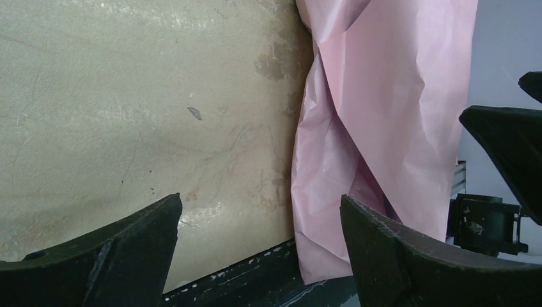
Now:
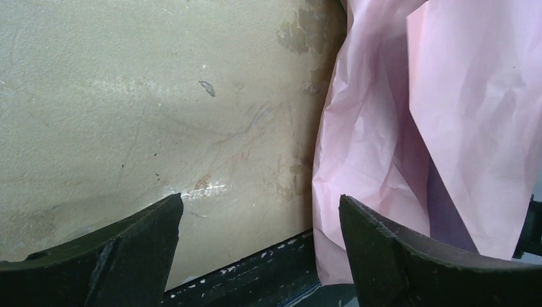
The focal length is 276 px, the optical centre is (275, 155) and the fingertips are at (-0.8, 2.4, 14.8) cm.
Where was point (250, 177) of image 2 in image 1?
[236, 190]
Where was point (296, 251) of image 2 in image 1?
[282, 258]
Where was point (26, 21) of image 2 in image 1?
[45, 66]
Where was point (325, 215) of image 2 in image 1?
[304, 218]
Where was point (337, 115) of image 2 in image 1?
[309, 130]
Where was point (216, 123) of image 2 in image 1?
[203, 143]
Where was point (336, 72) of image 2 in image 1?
[306, 93]
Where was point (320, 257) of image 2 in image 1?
[302, 258]
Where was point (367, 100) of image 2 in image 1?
[334, 116]
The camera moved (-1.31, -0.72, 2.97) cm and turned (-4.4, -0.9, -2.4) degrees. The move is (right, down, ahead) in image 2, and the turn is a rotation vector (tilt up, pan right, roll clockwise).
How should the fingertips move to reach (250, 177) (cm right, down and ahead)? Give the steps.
In image 1: (236, 190)
Lens distortion: small, but the shift is too small to rely on once the turn is undone
Depth by eye ≈ 22.8 cm
Right of the camera = (x − centre x) × depth / focal length = (250 − 275) × 22.8 / 276 = -2.1 cm
Down from the camera = (y − centre y) × depth / focal length = (177 − 155) × 22.8 / 276 = 1.8 cm
From the fingertips = (right, down, depth) − fingertips = (-2.1, 1.8, 22.8) − (-0.8, 2.4, 14.8) = (-1.3, -0.6, 8.0) cm
Is that point where the fingertips would close? no
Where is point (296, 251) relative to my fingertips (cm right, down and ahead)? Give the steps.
In image 1: (282, 258)
Lens distortion: small
With the camera's turn undone = (282, 258) rotated by (4.4, 0.9, 2.4) degrees = (282, 235)
Parallax in y = 235 − 251 = -16 px
Pixels from centre = 235 − 155 = 80 px
Depth = (focal length × move down − pixels from centre × move ahead) / parallax = (276 × (-0.72) − 80 × 2.97) / (-16) = (-198.72 − 237.6) / (-16) = -436.32 / (-16) = 27.3 cm
Right of the camera = (x − centre x) × depth / focal length = (296 − 275) × 27.3 / 276 = 2.1 cm
Down from the camera = (y − centre y) × depth / focal length = (251 − 155) × 27.3 / 276 = 9.5 cm
From the fingertips = (right, down, depth) − fingertips = (2.1, 9.5, 27.3) − (-0.8, 2.4, 14.8) = (2.9, 7.1, 12.5) cm
Is that point where the fingertips would close? no
